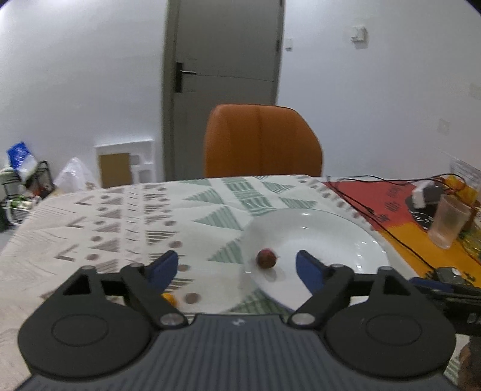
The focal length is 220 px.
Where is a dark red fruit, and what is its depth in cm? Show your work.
Position in the image: (265, 257)
Edges: (258, 251), (273, 266)
Size in the image = √((273 - 258)² + (266 - 251)²) = 21 px
Real size ≈ 2.7 cm
Depth = focal length · real size / size in the image = 220 · 2.7 / 21 = 28.3 cm
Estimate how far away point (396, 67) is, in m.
0.643
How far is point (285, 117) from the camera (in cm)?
81.4
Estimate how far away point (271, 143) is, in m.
0.818
